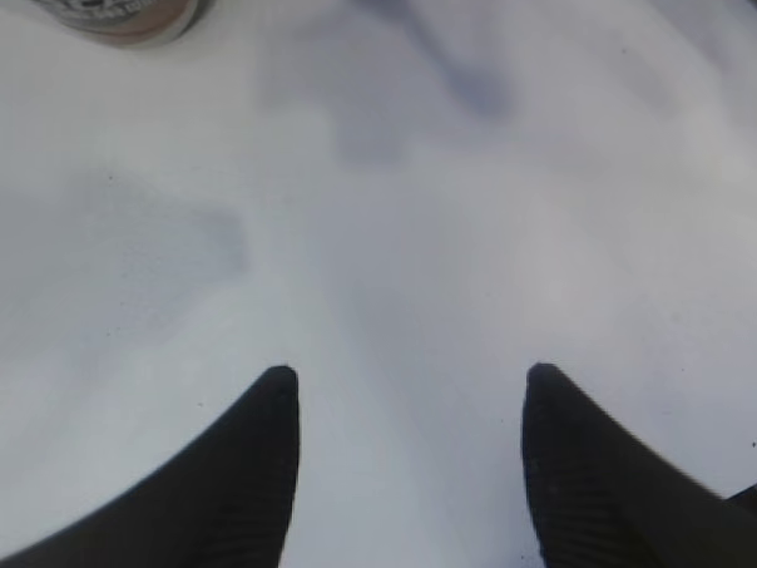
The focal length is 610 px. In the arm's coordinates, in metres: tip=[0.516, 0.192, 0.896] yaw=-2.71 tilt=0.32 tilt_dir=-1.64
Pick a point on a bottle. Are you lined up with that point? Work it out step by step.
Bottle: pixel (129, 6)
Where the gripper would land: (359, 301)
Gap right in the image: about -0.070 m
Gap up in the image: about 0.095 m
Image right, in the arm's axes = (cos(yaw), sin(yaw)) = (cos(-2.71), sin(-2.71)) = (-0.908, -0.418)
Image up, in the arm's axes = (-sin(yaw), cos(yaw)) = (0.418, -0.908)
Move = gap right * image right + gap up * image up = -0.070 * (-0.908, -0.418) + 0.095 * (0.418, -0.908) = (0.103, -0.057) m
Target = tip + move = (0.516, 0.192) + (0.103, -0.057) = (0.619, 0.135) m
Distance to move = sqrt(0.103^2 + (-0.057)^2) = 0.118 m
Lined up (within 0.02 m)? 0.118 >= 0.02, so no
